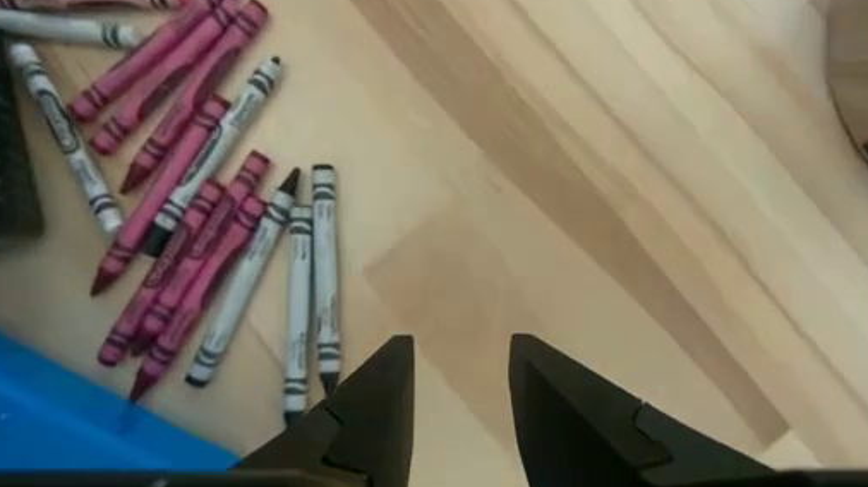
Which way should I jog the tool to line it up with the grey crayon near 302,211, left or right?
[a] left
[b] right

a

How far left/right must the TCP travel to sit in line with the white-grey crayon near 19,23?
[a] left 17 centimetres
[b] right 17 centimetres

a

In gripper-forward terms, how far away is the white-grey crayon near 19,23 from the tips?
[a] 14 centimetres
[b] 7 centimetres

a

